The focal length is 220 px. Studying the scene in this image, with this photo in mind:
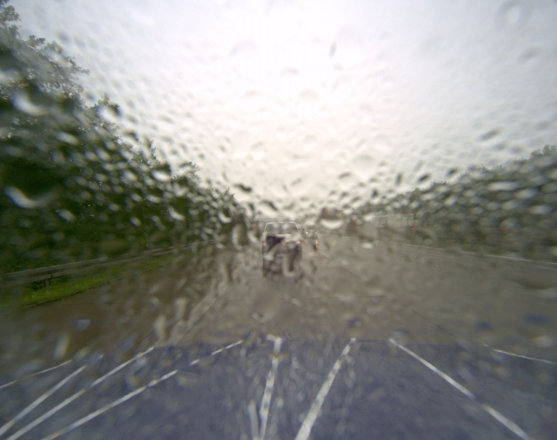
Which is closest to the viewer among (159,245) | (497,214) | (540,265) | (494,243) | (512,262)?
(540,265)

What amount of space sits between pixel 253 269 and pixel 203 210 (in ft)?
67.7

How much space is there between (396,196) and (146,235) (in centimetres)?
8034

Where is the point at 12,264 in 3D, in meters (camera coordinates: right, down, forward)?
(-9.47, 1.58, 7.71)

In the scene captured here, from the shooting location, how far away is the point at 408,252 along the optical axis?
12687mm

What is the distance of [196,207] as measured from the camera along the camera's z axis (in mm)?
23274

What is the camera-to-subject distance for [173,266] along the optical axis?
10.4m

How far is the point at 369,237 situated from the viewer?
86.2 ft

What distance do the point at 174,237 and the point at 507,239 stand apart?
24507 mm

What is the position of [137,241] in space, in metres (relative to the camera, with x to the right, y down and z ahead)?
(-11.54, 1.77, 17.68)

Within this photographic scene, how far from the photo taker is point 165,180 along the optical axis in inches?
727

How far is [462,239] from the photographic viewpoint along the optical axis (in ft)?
43.1

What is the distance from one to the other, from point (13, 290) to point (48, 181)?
9416 mm

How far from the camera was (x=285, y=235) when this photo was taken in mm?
10633

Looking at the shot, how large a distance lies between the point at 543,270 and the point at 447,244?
24.2 ft

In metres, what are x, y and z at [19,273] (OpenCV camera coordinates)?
(-9.36, 1.97, 7.81)

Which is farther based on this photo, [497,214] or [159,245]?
[497,214]

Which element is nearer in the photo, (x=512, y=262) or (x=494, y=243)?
(x=512, y=262)

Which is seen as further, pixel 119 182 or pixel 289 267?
pixel 119 182

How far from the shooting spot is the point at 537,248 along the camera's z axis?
9.06 m

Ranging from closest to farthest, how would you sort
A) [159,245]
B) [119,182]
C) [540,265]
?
[540,265]
[119,182]
[159,245]

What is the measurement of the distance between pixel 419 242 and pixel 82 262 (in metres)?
21.3

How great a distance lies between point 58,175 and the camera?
11.1 m
